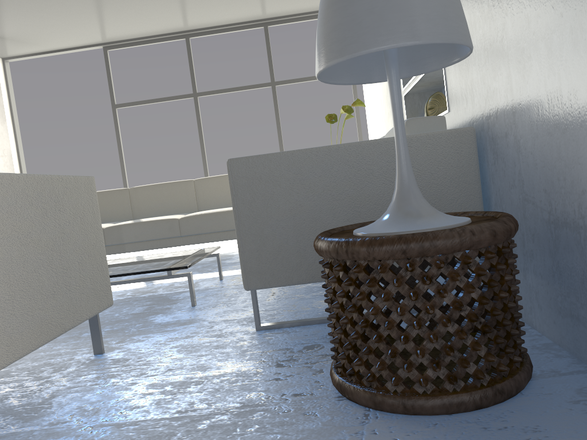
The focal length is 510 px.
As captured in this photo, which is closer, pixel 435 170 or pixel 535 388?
pixel 535 388

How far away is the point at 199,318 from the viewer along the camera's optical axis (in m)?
2.04

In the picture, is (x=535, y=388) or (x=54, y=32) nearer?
(x=535, y=388)

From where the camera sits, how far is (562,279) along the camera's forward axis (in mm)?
1191

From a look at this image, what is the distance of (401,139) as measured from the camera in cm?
115

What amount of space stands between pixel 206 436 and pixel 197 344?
0.68 m

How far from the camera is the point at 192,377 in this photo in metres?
1.37

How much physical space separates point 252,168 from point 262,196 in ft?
0.32

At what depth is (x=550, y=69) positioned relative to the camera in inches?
44.0

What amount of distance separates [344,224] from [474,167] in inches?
17.7

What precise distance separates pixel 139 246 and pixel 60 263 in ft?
7.87

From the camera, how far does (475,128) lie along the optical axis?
5.55 ft

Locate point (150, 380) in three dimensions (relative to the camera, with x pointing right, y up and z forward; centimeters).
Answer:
(-39, -44, 138)

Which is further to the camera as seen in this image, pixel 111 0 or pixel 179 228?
pixel 111 0

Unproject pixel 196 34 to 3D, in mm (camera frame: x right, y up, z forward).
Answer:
(-1172, 2243, 6131)

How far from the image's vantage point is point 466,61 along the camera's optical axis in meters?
1.69

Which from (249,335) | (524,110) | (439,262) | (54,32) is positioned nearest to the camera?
(439,262)

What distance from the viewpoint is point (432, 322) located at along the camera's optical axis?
1370 mm

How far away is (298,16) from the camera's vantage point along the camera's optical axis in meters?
6.03

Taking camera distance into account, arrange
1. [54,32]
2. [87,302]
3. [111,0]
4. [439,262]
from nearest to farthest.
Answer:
[439,262] → [87,302] → [111,0] → [54,32]

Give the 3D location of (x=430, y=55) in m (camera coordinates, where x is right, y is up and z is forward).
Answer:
(0.34, 0.41, 1.25)

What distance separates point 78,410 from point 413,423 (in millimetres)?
802

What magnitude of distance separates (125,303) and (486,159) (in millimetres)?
1844
